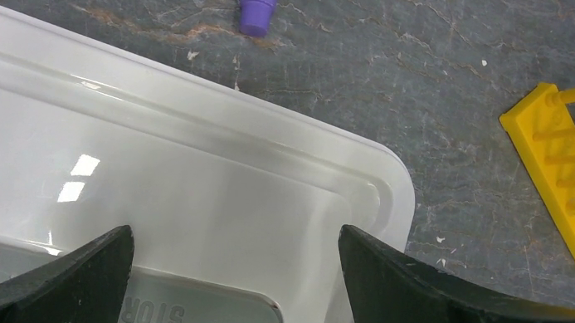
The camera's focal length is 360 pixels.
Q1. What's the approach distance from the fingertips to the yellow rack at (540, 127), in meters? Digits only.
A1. 0.224

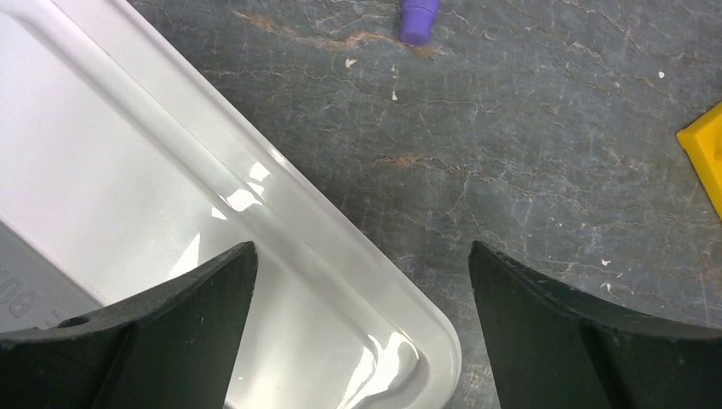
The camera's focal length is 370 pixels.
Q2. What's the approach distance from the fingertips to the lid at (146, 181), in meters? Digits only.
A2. 0.033

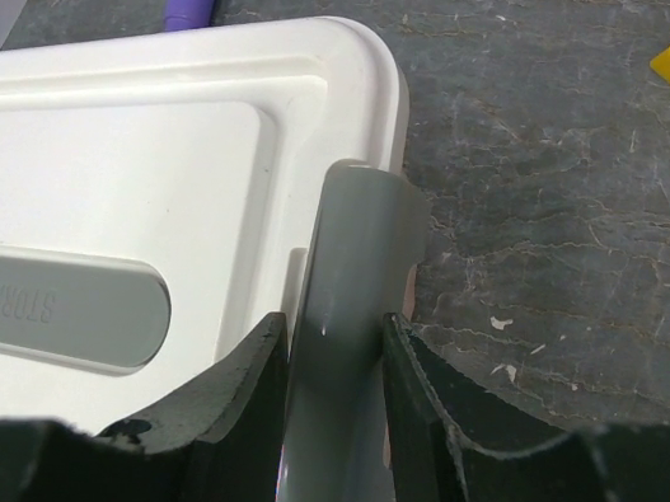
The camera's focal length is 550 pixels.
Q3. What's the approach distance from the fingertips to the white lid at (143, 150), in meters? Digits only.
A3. 0.068

